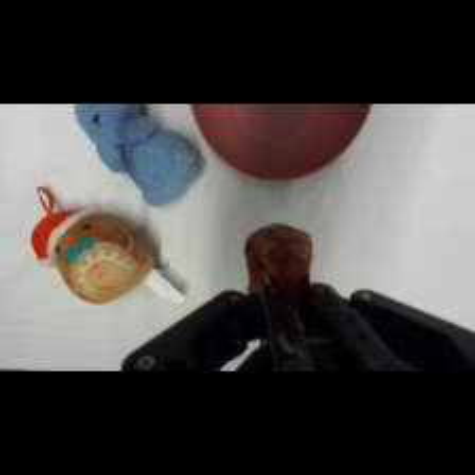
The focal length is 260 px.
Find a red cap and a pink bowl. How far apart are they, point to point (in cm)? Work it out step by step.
Red cap: pixel (51, 232), depth ~ 28.3 cm
Pink bowl: pixel (278, 136), depth ~ 30.6 cm
Offset across the image ~ 27.9 cm
Depth offset = 30.6 - 28.3 = 2.3 cm
Total distance = sqrt(offset across the image**2 + depth offset**2) = sqrt(27.9**2 + 2.3**2) = 28.0 cm
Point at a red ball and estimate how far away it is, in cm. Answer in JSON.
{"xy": [278, 249], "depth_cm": 14.3}
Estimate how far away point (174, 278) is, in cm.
36.1
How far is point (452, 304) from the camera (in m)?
0.374
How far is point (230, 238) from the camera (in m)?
0.344
